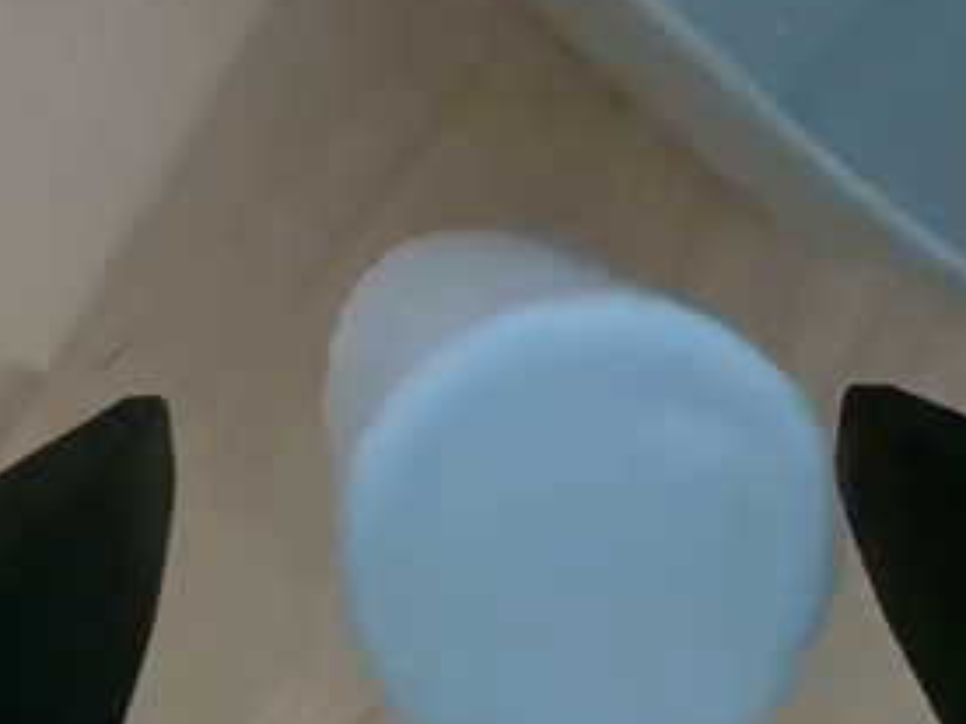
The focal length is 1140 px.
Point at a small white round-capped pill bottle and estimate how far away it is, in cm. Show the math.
Pixel: (579, 515)
Endpoints: (337, 510), (831, 510)
Size in the image = 831 − 337 = 494 px
Real size ≈ 3.5 cm
Distance from the camera = focal length × real size ÷ size in the image = 1140 × 3.5 ÷ 494 = 8.1 cm
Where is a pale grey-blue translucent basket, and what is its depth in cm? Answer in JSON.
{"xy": [670, 5], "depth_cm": 14.7}
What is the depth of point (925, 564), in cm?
9.1
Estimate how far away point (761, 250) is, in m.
0.155
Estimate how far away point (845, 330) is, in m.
0.157
